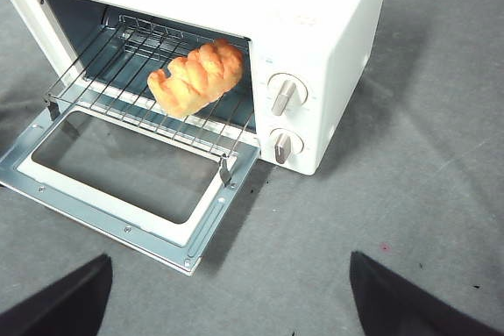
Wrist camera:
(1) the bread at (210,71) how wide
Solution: around 6 cm
